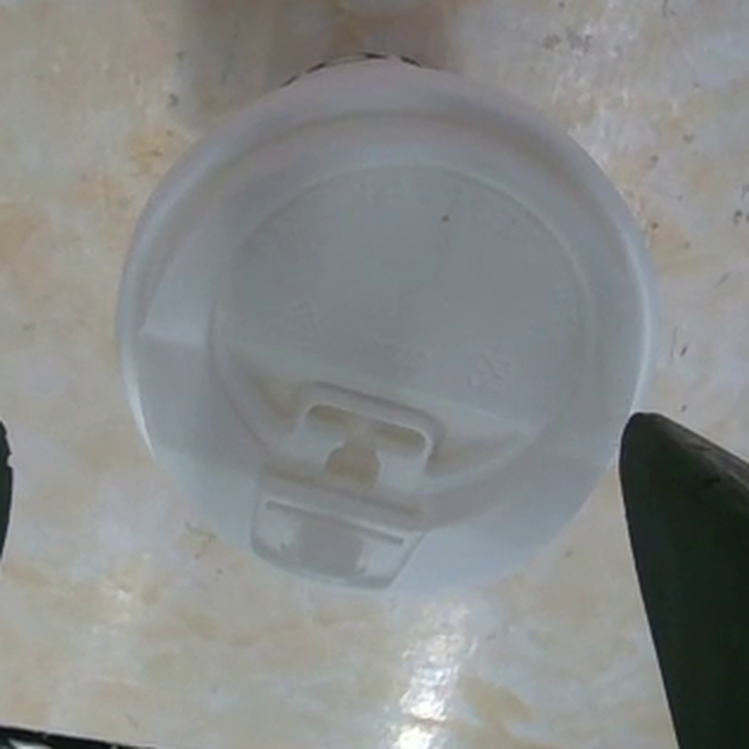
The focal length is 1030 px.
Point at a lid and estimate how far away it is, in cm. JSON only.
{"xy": [387, 295], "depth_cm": 15.6}
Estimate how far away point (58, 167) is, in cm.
27.1
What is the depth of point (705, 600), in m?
0.116
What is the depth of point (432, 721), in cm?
34.4
